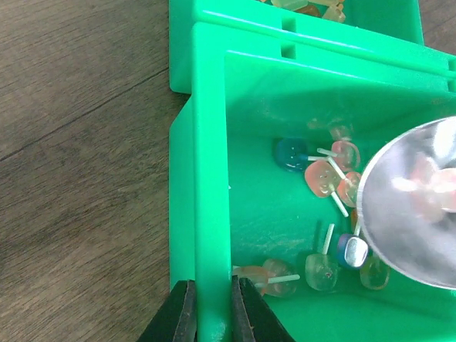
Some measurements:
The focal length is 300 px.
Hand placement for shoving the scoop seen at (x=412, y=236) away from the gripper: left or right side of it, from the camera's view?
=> Left
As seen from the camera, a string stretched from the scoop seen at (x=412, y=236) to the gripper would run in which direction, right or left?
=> Left
